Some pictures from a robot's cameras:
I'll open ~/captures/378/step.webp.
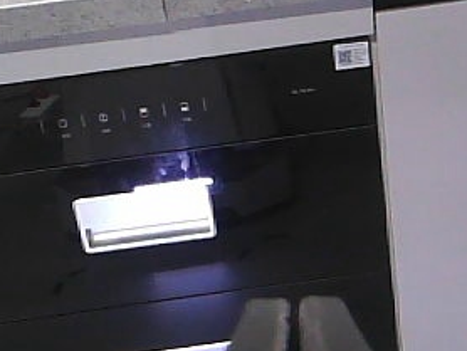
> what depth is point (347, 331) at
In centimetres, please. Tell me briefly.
Depth: 10.4 cm.
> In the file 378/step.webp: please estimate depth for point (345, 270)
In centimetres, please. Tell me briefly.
It's about 113.0 cm away.
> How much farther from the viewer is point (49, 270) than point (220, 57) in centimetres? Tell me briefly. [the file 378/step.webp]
It's 15.0 cm farther away.
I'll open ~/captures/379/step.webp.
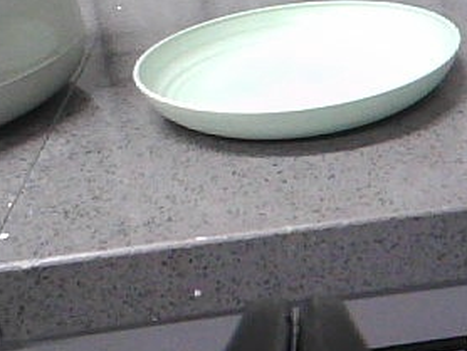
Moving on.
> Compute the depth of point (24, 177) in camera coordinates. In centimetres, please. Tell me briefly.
It's about 46.5 cm away.
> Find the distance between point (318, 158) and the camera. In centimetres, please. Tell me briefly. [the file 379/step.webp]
Roughly 43.1 cm from the viewpoint.
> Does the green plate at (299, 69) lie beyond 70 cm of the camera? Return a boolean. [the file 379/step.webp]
False
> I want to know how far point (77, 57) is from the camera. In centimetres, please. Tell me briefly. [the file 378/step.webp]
That's 99.1 cm.
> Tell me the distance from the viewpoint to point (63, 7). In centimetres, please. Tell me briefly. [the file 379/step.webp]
53.0 cm, roughly.
